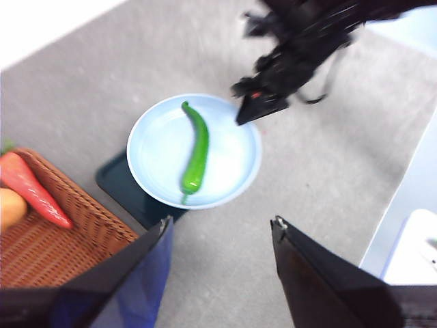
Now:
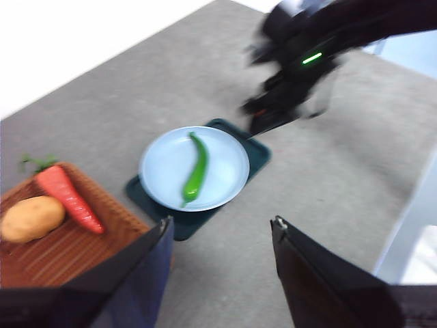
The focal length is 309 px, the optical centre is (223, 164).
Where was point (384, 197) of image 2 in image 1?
[373, 181]
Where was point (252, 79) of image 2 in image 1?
[235, 53]
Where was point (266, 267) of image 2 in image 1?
[250, 259]
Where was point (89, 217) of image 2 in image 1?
[54, 211]
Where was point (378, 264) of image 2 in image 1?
[365, 251]
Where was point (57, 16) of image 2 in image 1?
out of view
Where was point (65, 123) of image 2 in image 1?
[26, 101]
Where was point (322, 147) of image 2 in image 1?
[309, 128]
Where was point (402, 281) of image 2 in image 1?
[390, 269]
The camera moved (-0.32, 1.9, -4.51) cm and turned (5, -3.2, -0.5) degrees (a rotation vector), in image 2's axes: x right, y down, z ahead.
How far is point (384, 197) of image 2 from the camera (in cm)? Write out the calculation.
In image 1: (373, 181)
Lens distortion: small
Corrected for the turn = (373, 181) rotated by (-5, 3.2, 0.5) degrees = (396, 211)
Shift in y = 211 - 197 = 14 px
Pixels from centre = 211 - 164 = 47 px
Depth = (focal length · move down - pixels from centre · move ahead) / shift = (309 · 1.9 - 47 · (-4.51)) / 14 = (587.1 - (-211.97)) / 14 = 799.07 / 14 = 57.1 cm
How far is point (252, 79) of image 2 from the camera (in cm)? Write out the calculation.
In image 1: (235, 53)
Lens distortion: small
Corrected for the turn = (235, 53) rotated by (-5, 3.2, 0.5) degrees = (253, 82)
Shift in y = 82 - 79 = 3 px, too small to triangulate
Depth ≈ 78.8 cm
